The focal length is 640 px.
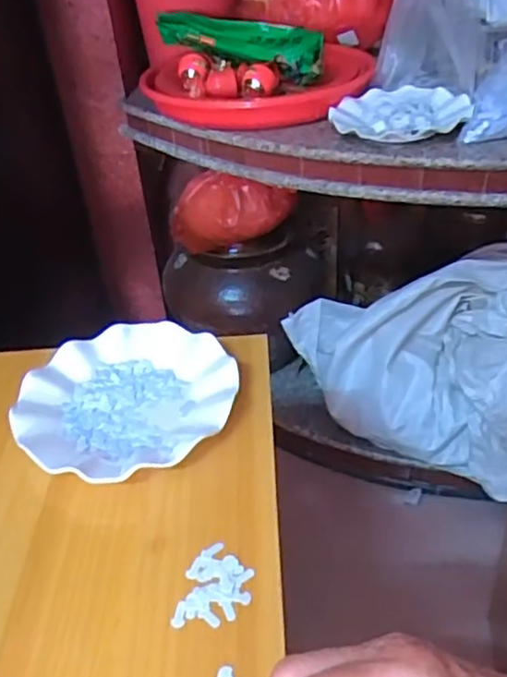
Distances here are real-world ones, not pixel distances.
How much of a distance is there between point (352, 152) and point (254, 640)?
58.8 cm

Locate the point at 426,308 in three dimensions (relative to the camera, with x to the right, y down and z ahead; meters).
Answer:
(0.277, -0.048, 1.020)

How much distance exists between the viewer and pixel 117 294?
53.75 inches

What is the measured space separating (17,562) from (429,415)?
674 mm

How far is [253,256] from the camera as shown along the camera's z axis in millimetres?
1119

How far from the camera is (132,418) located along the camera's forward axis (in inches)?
22.03

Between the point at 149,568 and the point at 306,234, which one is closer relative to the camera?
the point at 149,568

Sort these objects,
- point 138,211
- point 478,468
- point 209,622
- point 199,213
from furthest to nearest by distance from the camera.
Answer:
point 138,211 → point 199,213 → point 478,468 → point 209,622

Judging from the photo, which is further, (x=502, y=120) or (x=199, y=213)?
(x=199, y=213)

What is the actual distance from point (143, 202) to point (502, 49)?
67.7 cm

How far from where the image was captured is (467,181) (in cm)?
76.5

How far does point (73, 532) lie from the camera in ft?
1.608

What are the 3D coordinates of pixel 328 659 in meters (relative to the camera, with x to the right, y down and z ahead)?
(0.031, 0.132, 0.275)

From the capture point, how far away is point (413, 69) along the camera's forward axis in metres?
0.913

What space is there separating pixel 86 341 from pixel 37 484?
0.150 m

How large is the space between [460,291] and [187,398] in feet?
2.011

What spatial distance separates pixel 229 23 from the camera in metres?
0.974

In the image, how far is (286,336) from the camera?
118.1cm

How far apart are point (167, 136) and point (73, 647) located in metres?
0.790

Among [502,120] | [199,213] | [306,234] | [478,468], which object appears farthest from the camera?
[306,234]

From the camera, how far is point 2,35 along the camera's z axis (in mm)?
1002

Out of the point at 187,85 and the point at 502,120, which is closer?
the point at 502,120

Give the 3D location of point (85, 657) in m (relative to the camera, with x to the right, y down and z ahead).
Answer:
(-0.100, 0.189, 0.403)
